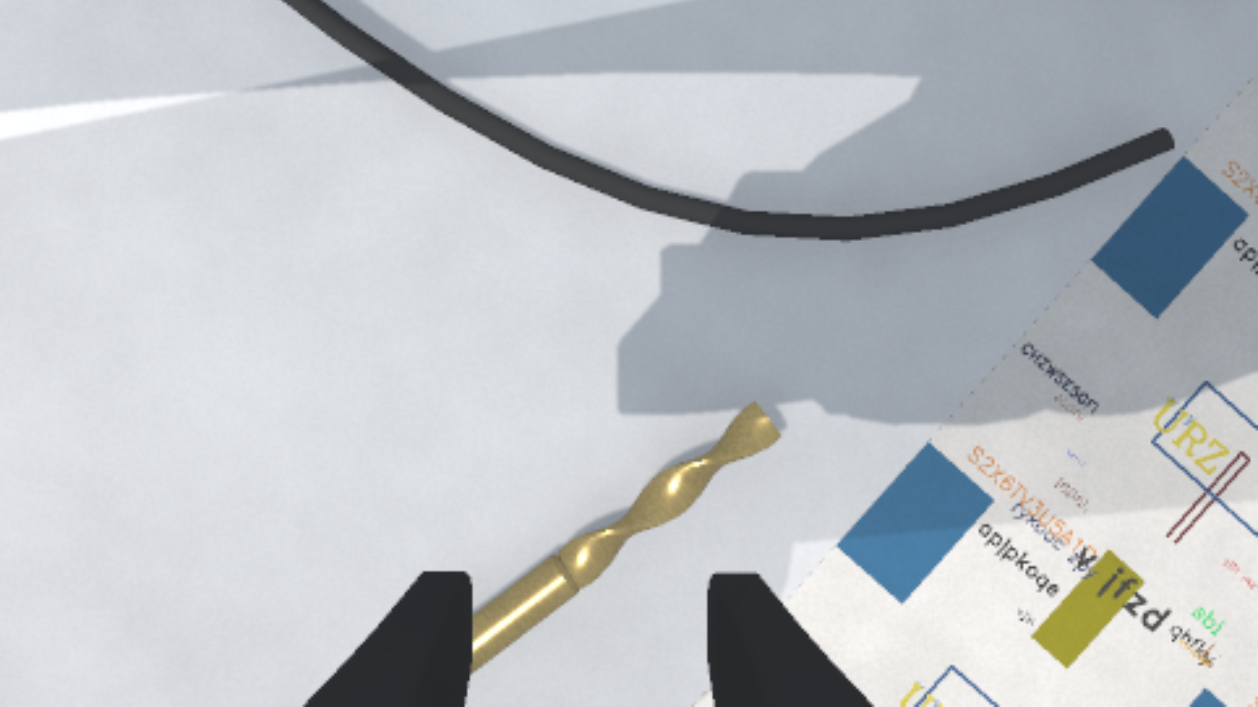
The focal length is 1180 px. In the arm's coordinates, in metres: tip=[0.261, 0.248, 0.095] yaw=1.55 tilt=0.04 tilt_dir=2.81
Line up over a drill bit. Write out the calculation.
Drill bit: pixel (606, 541)
Where the gripper would land: (585, 466)
Offset right in the picture ≈ 0.004 m
Offset up in the picture ≈ -0.012 m
Picture right, in the arm's axes = (cos(yaw), sin(yaw)) = (cos(1.55), sin(1.55)) = (0.021, 1.000)
Picture up, in the arm's axes = (-sin(yaw), cos(yaw)) = (-1.000, 0.021)
Move = offset right × picture right + offset up × picture up = 0.004 × (0.021, 1.000) + (-0.012) × (-1.000, 0.021) = (0.012, 0.004) m
Goal = tip + move = (0.261, 0.248) + (0.012, 0.004) = (0.273, 0.252) m
Distance to move = √(0.012² + 0.004²) = 0.013 m
Lined up already (within 0.02 m)? 0.013 < 0.02, so yes
